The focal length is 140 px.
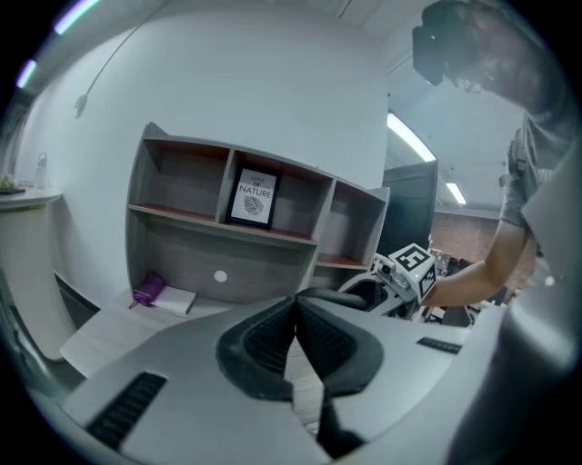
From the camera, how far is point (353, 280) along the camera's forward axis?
275 mm

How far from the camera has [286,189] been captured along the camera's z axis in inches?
19.72

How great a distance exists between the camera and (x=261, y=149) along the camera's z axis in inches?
17.76

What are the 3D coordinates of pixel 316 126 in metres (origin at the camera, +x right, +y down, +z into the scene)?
(0.099, -0.439, 0.483)

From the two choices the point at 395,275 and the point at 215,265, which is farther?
the point at 215,265

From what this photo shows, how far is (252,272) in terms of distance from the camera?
1.710 ft

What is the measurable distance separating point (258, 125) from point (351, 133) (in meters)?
0.41

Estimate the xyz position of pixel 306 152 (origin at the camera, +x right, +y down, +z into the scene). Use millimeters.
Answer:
(55, -316, 494)

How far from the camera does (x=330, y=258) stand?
527 mm

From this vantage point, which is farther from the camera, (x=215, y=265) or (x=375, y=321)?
(x=215, y=265)

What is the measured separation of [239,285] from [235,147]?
49.4 cm

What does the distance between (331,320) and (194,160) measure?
58.7 cm

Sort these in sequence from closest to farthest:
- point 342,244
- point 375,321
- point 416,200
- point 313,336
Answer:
1. point 375,321
2. point 313,336
3. point 342,244
4. point 416,200

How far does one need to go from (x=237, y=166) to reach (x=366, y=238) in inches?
22.63

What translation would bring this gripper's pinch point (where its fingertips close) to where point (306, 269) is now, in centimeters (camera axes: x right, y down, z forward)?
(4.1, 7.8, 36.2)

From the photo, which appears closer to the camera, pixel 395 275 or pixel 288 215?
pixel 395 275

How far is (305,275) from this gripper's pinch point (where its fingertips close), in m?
0.38

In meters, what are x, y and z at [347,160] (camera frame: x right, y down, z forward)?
(0.242, -0.318, 0.542)

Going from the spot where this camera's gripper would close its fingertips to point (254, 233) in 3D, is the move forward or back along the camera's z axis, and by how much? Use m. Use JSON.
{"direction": "forward", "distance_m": 0.265}

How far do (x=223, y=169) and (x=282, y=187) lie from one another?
22.4 centimetres

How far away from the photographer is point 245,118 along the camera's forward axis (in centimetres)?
41.6

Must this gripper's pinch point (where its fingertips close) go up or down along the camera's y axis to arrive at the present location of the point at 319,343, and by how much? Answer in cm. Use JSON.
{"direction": "down", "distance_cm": 2.3}

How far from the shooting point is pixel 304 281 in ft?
1.57

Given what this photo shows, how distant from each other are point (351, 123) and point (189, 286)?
1021 mm

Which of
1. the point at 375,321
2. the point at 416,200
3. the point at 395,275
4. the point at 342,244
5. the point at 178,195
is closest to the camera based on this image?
the point at 375,321

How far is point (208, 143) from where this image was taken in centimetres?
30.0

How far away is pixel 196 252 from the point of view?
17.95 inches
